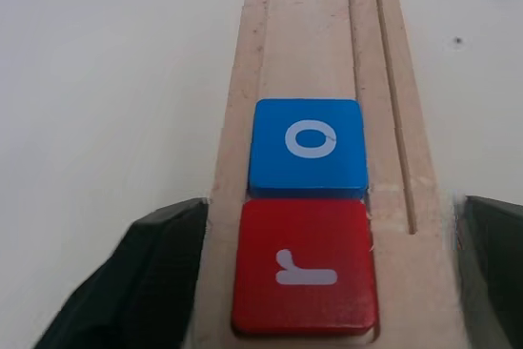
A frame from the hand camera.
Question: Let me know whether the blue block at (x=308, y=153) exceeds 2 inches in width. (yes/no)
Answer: No.

